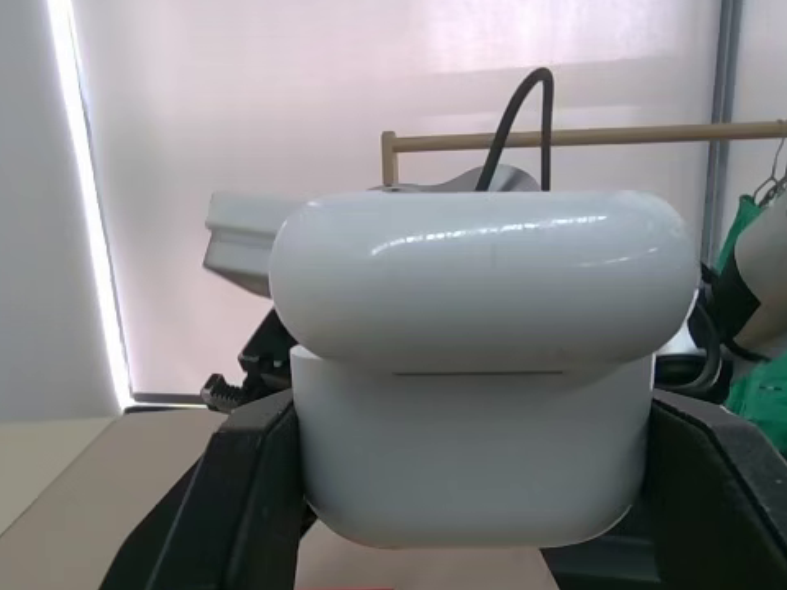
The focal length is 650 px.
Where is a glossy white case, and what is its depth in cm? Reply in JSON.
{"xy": [479, 366], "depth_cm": 7.9}
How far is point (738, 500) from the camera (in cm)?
6.6
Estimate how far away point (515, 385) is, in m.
0.084
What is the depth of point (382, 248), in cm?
7.1
